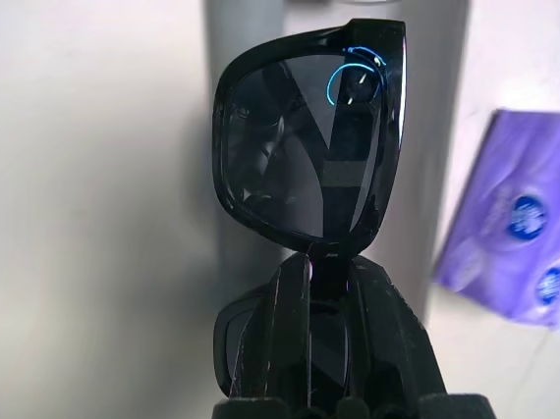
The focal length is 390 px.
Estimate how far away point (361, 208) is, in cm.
11.4
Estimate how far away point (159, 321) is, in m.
0.18
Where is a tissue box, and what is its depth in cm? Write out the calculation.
Location: (529, 230)
Edges: (519, 320), (529, 113)
Size in pixels = √((529 - 519)² + (320 - 113)²) = 207 px
Real size ≈ 12.0 cm
Depth = focal length · real size / size in pixels = 390 · 12.0 / 207 = 22.6 cm
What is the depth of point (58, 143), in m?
0.13
